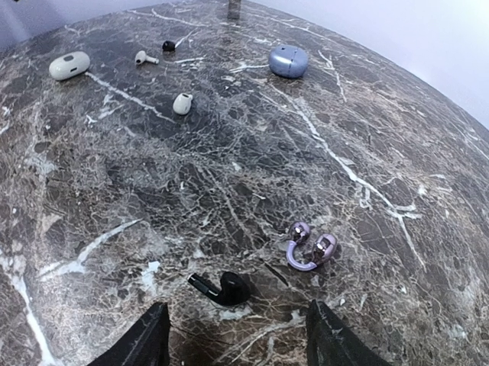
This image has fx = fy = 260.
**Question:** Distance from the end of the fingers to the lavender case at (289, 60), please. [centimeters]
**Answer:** About 26.4 centimeters from the lavender case at (289, 60).

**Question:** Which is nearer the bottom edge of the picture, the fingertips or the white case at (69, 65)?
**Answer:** The fingertips are nearer the bottom of the picture than the white case at (69, 65).

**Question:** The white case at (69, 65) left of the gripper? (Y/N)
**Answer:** Y

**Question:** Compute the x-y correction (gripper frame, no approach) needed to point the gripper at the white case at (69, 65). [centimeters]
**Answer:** Shift 20.2 centimeters to the left and 10.8 centimeters up.

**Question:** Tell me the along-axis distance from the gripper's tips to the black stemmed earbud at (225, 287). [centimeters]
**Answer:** Close to 2.2 centimeters.

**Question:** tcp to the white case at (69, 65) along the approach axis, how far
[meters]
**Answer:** About 0.220 meters, forward only.

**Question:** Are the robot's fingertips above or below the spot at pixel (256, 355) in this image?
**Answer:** The robot's fingertips appear above the spot at pixel (256, 355) in the image.

